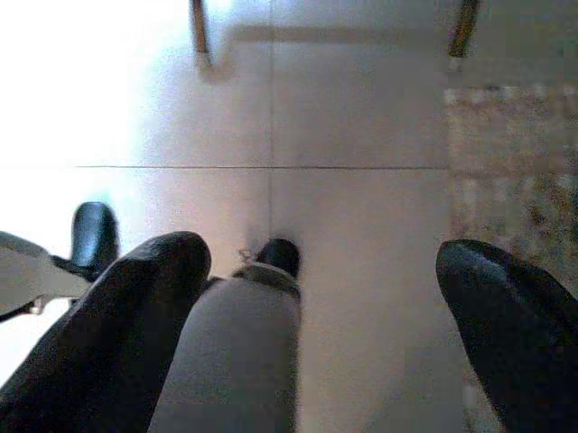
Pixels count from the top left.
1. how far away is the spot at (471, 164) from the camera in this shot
25 inches
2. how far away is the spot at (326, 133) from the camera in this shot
24 inches
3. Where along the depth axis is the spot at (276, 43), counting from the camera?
24 inches
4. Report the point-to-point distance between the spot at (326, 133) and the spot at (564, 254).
18 inches
